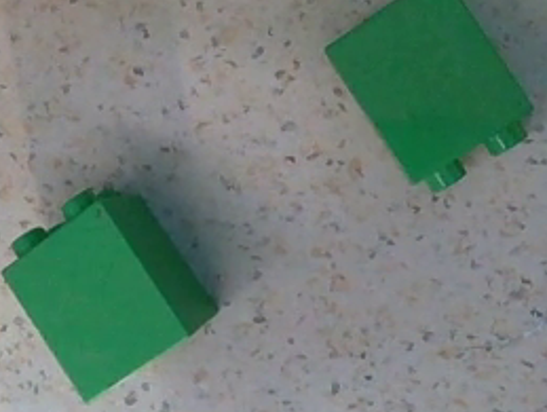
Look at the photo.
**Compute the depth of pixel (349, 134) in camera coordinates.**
21.2 cm

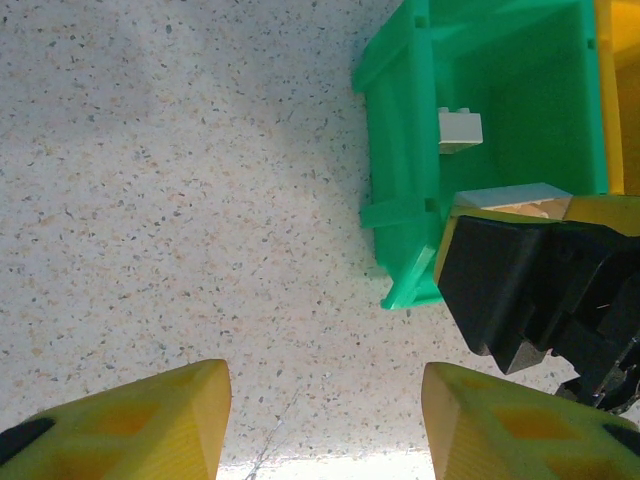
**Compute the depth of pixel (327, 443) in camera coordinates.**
24.6 cm

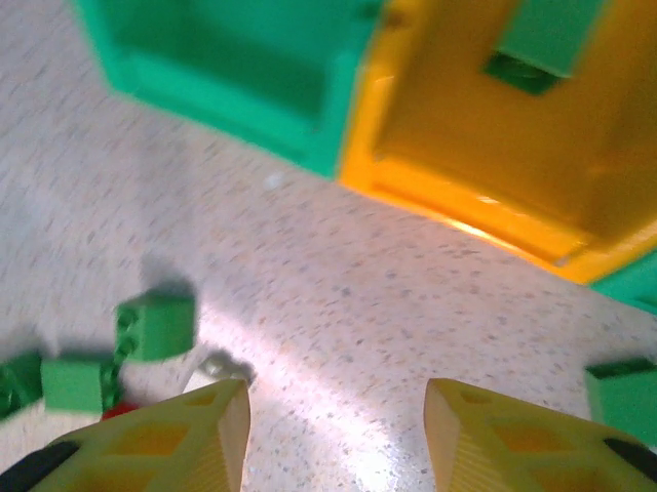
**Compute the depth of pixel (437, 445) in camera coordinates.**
8.3 cm

